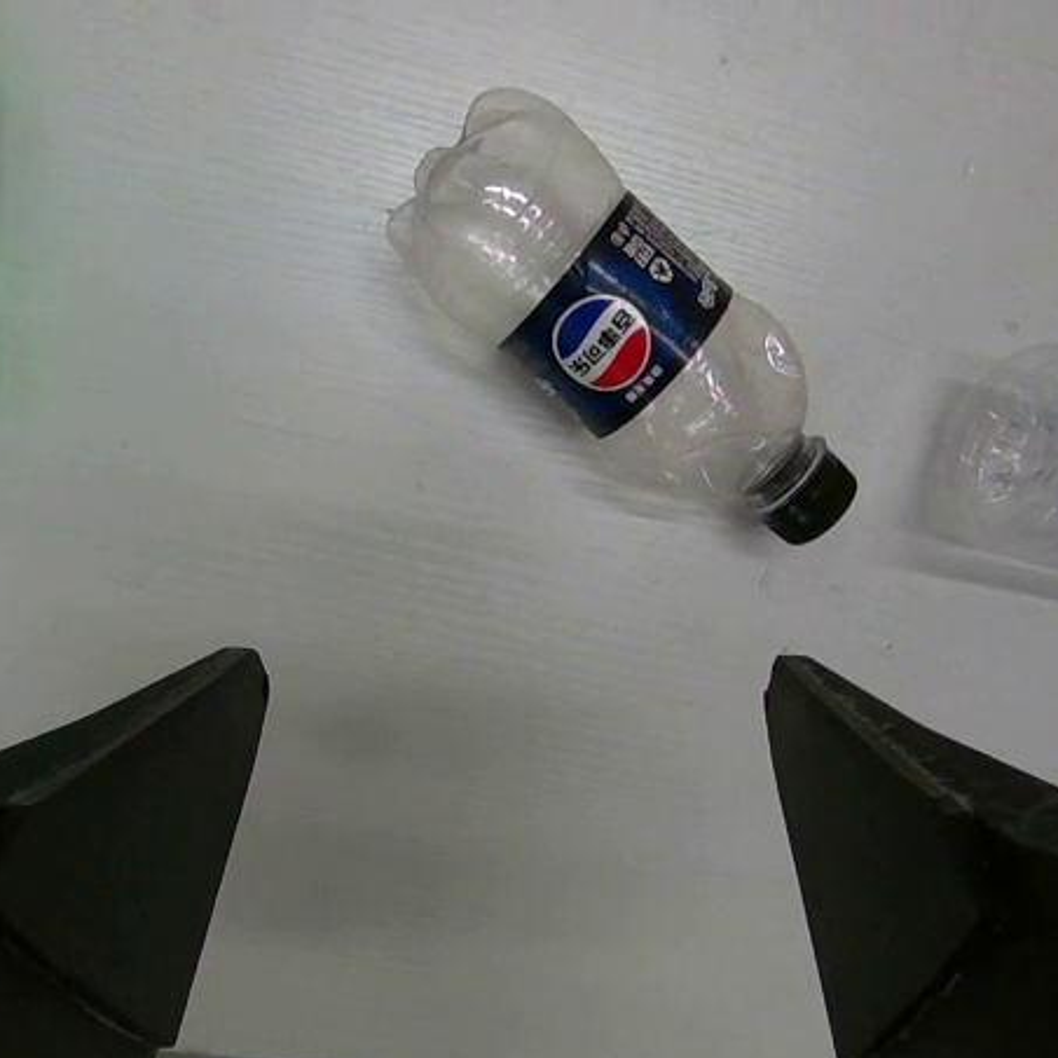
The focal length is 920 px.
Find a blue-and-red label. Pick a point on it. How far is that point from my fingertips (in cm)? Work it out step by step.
Where the fingertips would meet: at (511, 674), depth ≈ 14.9 cm
Blue-and-red label: at (637, 305), depth ≈ 24.0 cm
Forward = object depth - fingertip depth = 24.0 - 14.9 = 9.1 cm
Right of the fingertips ≈ 3.0 cm
Down from the fingertips ≈ -8.6 cm
Total distance = √(forward² + right² + down²) = √(9.1² + 3.0² + (-8.6)²) = 12.9 cm
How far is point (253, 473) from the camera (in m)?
0.291
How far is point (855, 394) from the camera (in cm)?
31.0
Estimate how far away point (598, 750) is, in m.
0.319
